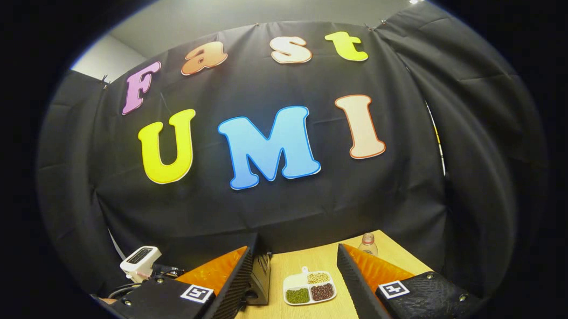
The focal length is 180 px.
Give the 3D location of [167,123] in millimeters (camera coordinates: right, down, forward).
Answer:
(-498, -188, 603)

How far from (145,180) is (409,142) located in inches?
47.37

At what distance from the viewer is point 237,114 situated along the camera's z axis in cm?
63.2

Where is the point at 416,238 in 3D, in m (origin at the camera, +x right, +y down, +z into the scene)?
(0.678, 0.436, 0.594)

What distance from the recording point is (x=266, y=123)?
63.8 cm

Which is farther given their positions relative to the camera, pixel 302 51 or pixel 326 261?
pixel 302 51

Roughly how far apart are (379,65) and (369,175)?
66.3 centimetres

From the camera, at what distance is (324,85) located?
65.8cm

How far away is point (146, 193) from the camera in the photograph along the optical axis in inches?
21.98

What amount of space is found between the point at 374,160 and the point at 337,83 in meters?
0.41

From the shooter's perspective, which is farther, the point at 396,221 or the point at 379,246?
the point at 396,221

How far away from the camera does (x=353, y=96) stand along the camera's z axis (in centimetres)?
66.1

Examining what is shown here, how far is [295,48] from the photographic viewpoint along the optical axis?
0.66 meters

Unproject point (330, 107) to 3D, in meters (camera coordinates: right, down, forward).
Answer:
(0.183, -0.241, 0.655)

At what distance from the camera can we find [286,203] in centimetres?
63.7

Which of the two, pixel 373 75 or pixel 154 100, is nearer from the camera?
pixel 154 100

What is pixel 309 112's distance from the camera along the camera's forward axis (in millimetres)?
650

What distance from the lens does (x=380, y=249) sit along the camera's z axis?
0.49 m

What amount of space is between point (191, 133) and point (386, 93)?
890 mm

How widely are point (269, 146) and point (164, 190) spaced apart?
0.49 m

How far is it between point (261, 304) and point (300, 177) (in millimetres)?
523
